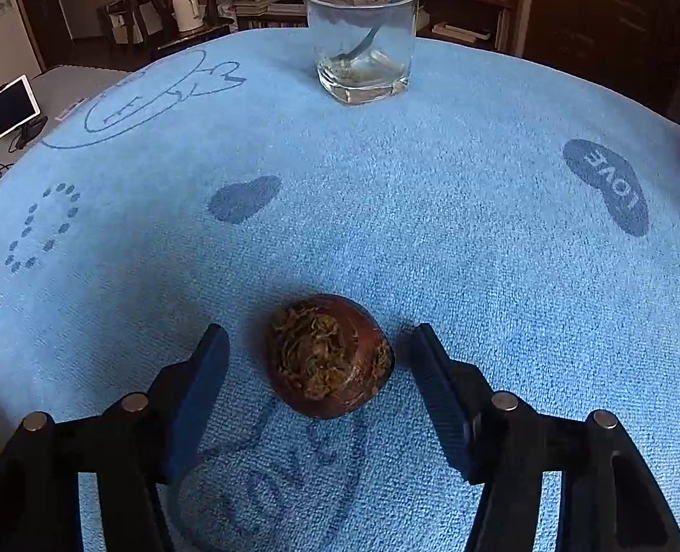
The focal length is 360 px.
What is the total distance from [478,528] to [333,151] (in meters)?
0.18

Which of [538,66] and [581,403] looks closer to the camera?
[581,403]

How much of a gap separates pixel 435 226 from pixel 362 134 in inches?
2.98

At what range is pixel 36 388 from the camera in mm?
112

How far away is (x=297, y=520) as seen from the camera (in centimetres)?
9.7

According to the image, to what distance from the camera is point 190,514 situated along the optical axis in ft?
0.31

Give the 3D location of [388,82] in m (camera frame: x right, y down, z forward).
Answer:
(0.034, -0.127, 0.214)

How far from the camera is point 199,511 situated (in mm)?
96

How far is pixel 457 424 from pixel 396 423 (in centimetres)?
4.1

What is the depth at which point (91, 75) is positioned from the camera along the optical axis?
117.3 cm

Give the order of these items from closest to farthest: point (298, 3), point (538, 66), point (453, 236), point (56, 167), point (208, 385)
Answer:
point (208, 385) < point (453, 236) < point (56, 167) < point (538, 66) < point (298, 3)

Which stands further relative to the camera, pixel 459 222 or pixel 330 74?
pixel 330 74

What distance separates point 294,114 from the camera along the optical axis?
20.9cm

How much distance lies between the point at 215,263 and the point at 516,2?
5.414ft

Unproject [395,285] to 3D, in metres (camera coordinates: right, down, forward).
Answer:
(0.021, 0.004, 0.140)

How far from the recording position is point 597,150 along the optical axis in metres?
0.19

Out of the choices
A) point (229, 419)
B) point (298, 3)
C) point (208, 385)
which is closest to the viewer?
point (208, 385)

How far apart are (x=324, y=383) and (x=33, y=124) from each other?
1.50 m

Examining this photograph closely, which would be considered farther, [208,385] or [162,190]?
[162,190]

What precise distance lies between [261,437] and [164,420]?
49 mm

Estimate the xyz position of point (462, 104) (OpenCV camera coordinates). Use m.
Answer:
(0.083, -0.111, 0.212)

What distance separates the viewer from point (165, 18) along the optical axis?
4.496 feet

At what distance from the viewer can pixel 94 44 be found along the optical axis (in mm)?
2695
